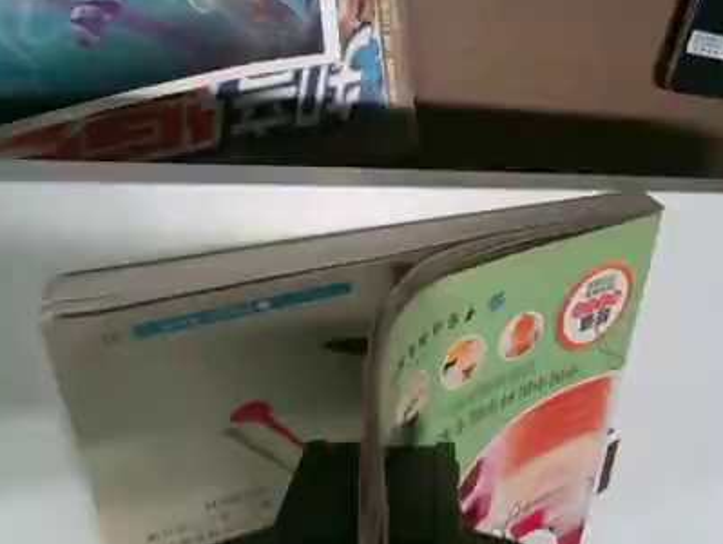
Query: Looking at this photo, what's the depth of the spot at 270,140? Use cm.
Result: About 28.4 cm.
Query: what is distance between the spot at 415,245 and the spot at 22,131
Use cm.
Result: About 13.8 cm.
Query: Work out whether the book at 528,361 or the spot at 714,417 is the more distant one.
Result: The spot at 714,417.
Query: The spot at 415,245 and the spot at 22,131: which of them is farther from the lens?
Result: The spot at 22,131.
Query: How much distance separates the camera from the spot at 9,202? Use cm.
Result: About 14.9 cm.
